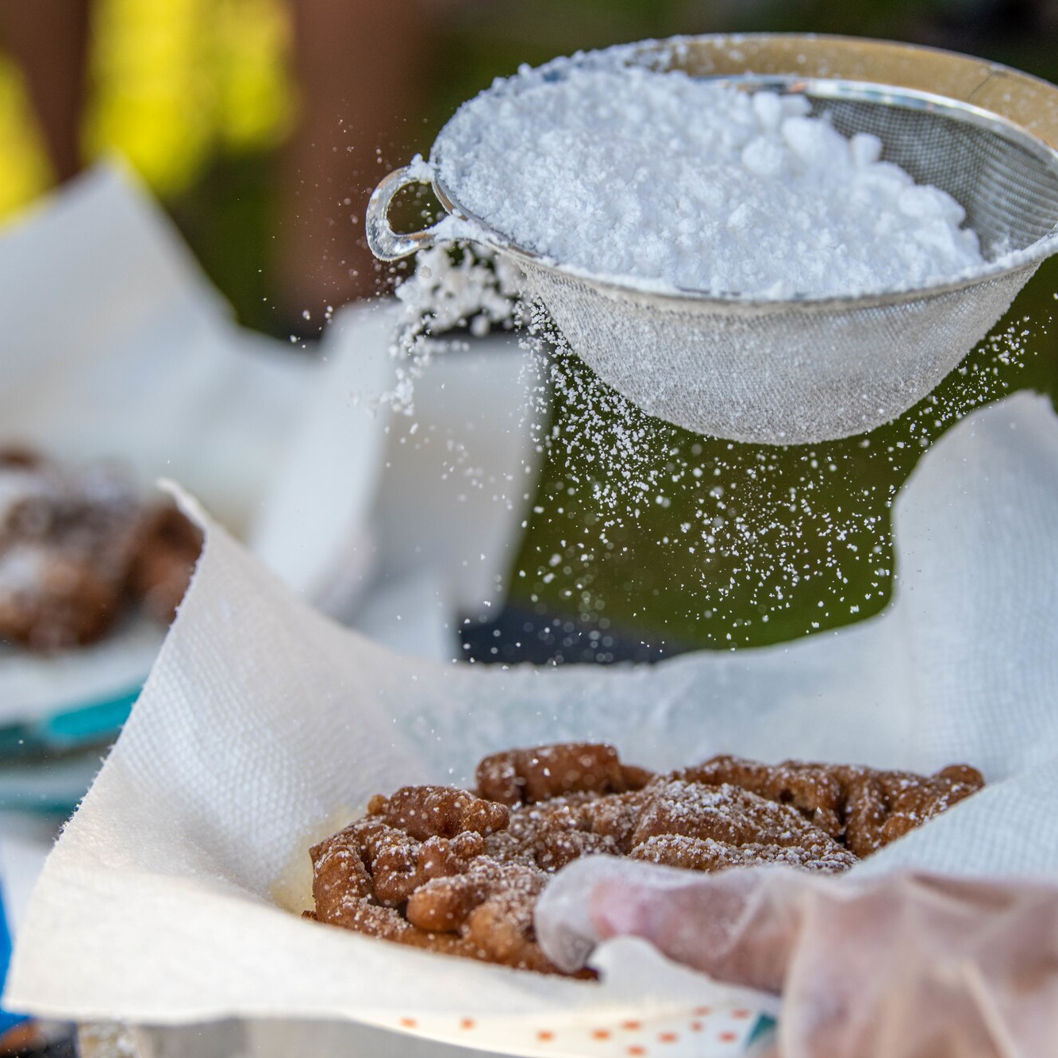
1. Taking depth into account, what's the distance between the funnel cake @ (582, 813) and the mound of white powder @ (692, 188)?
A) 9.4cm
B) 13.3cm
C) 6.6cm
B
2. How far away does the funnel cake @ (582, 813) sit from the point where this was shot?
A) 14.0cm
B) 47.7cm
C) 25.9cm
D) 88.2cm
B
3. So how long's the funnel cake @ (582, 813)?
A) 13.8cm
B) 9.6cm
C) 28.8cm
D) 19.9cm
A
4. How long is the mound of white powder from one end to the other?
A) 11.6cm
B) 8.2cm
A
